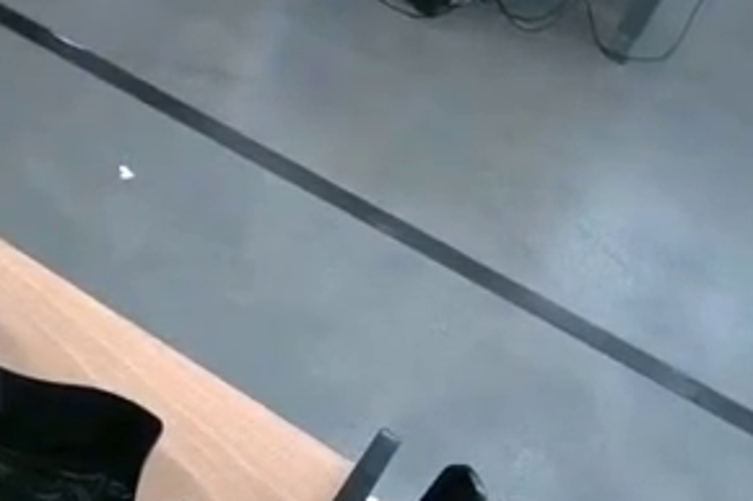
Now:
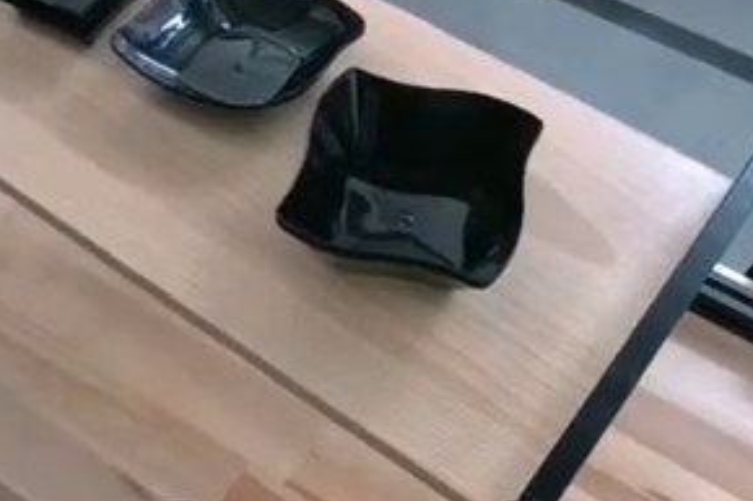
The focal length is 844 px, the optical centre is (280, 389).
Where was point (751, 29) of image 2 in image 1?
[465, 234]
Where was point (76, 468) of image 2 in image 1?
out of view
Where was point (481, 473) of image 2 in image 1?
out of view
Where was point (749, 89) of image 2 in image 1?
[464, 285]
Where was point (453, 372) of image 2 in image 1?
out of view
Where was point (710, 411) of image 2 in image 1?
out of view
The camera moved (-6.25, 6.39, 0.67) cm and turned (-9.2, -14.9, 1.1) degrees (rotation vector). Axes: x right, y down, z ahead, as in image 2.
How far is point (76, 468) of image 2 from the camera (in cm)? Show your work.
Match in image 1: out of view, so can't triangulate
Depth ≈ 47.0 cm
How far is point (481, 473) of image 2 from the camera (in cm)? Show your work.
Match in image 1: out of view, so can't triangulate
Depth ≈ 30.8 cm
